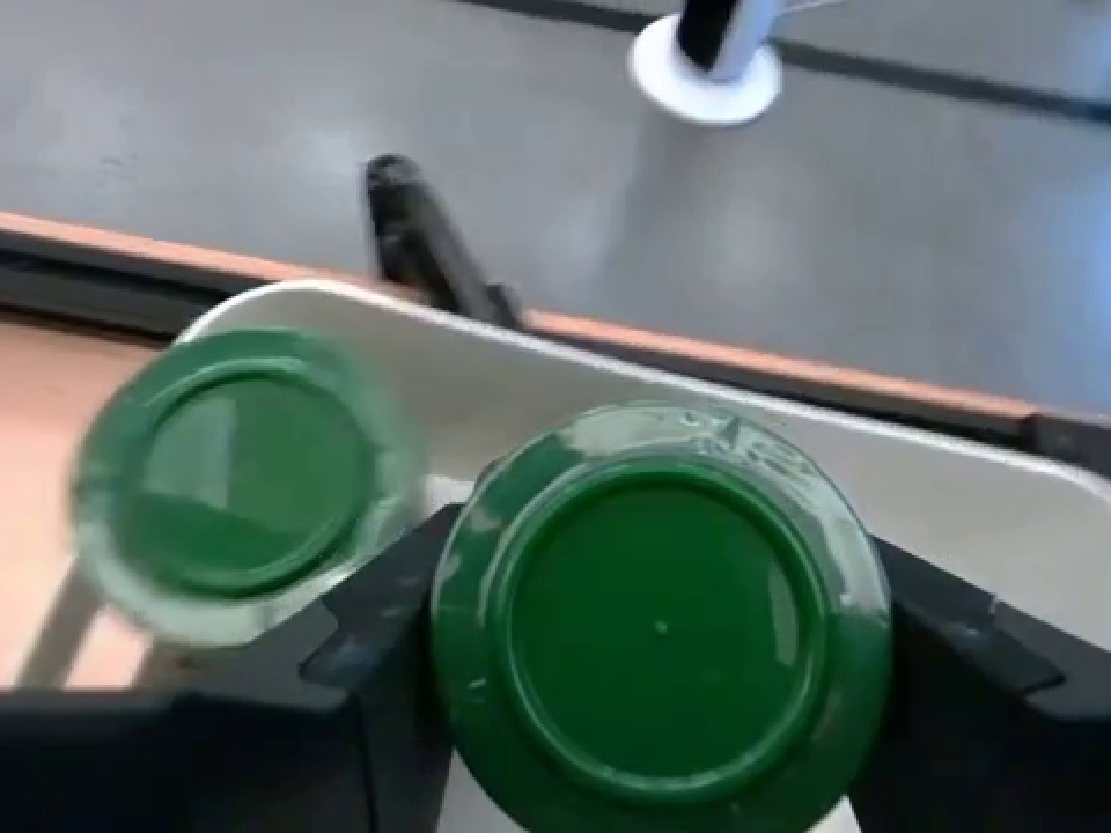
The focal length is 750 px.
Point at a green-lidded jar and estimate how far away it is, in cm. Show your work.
Location: (660, 593)
Endpoints: (433, 618), (889, 618)
Span in pixels = 889 - 433 = 456 px
True span ~ 4.4 cm
Distance = focal length * true span / span in pixels = 750 * 4.4 / 456 = 7.2 cm
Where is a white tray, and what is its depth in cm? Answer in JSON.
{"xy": [1005, 517], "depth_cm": 17.8}
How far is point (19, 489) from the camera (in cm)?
19.6
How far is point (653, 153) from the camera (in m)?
1.36
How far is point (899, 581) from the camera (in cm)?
7.9
